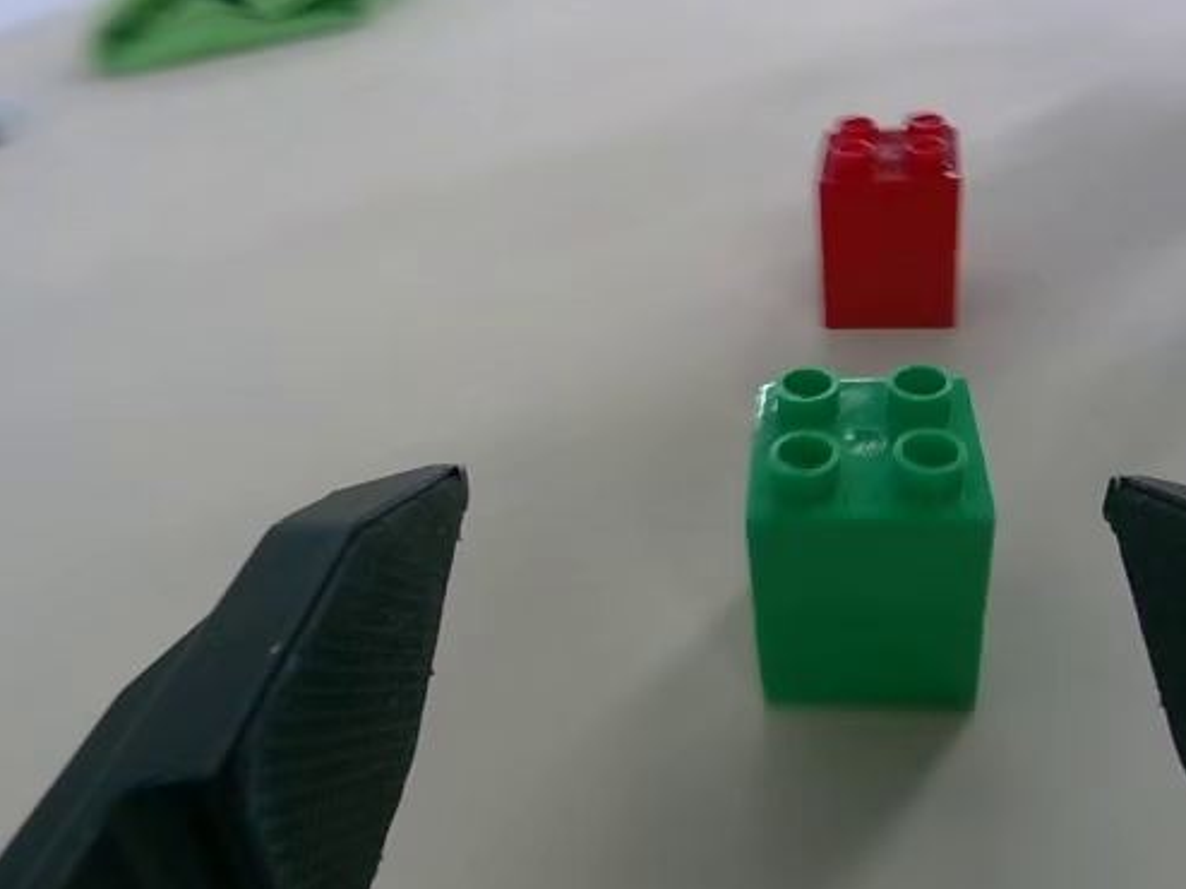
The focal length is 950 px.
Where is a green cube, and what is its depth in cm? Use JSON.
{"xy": [870, 537], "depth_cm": 12.4}
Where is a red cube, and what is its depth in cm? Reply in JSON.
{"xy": [889, 222], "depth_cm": 21.7}
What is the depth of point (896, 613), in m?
0.131
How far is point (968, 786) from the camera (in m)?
0.131
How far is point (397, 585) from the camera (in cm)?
8.1
